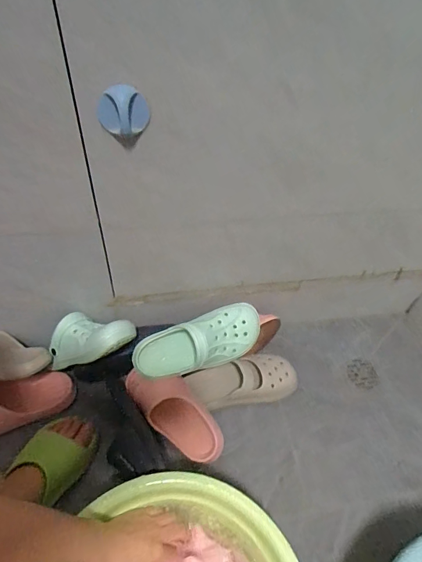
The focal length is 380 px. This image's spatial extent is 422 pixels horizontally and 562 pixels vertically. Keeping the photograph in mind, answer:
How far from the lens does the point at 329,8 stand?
428 millimetres

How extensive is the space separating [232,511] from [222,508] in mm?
16

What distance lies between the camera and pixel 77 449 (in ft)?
2.276

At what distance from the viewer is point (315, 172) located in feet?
2.056

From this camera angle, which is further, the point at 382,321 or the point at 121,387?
the point at 382,321

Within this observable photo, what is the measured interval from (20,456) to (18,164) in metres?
0.494

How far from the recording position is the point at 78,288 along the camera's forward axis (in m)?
0.722

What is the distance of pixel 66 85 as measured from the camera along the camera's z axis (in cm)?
41.3

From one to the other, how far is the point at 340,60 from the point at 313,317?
57.2cm

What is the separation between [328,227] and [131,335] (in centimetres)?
41.2

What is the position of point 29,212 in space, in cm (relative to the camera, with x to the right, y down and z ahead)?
(-27.3, -10.4, 57.1)

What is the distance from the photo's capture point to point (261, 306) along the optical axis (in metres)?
0.853

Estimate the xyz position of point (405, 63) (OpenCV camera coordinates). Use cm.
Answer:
(26.0, -29.1, 50.7)

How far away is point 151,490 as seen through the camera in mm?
563

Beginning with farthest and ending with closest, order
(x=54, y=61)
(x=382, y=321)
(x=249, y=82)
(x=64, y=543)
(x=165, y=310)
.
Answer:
(x=382, y=321), (x=165, y=310), (x=249, y=82), (x=64, y=543), (x=54, y=61)

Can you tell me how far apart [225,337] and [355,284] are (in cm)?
34.1

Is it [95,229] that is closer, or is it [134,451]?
[95,229]

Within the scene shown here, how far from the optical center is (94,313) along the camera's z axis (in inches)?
30.30

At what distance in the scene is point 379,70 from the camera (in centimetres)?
51.3

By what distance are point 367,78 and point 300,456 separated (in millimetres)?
664

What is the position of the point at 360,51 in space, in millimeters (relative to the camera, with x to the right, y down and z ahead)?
(191, -295, 487)

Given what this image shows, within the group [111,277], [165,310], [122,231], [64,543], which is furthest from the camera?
[165,310]
